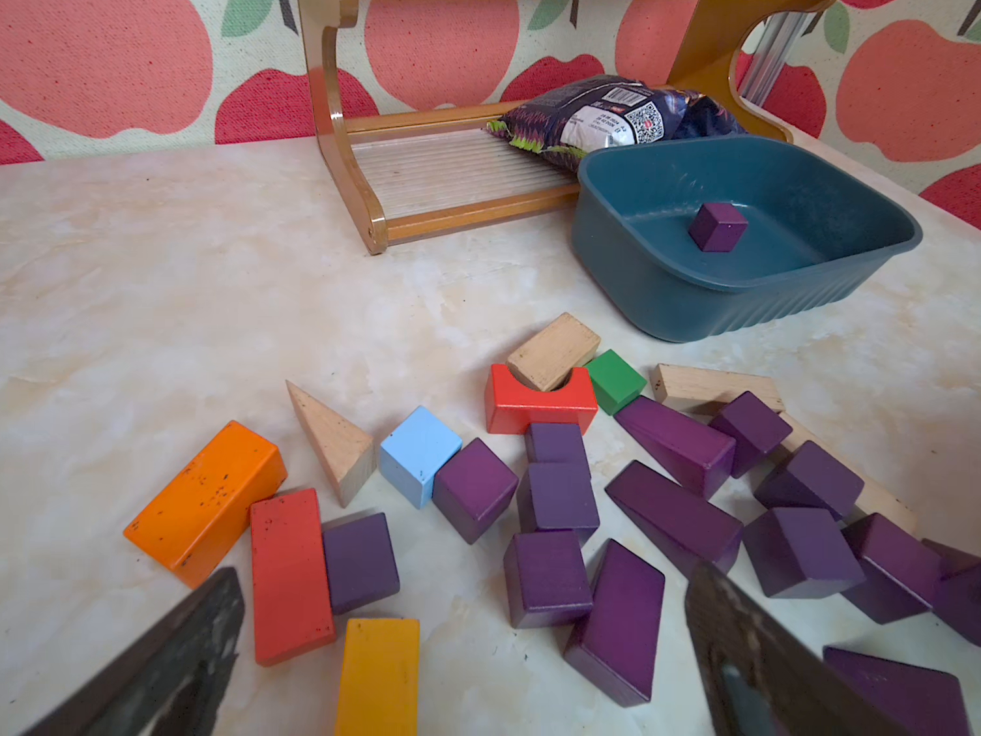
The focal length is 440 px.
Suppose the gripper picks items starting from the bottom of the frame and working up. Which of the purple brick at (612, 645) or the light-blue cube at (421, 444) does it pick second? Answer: the light-blue cube
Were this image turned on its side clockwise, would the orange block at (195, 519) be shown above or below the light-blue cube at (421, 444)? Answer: above
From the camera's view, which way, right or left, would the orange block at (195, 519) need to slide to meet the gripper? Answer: right
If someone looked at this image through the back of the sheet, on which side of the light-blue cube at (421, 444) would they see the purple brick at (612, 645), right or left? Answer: left
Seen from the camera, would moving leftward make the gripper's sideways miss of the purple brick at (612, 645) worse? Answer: yes
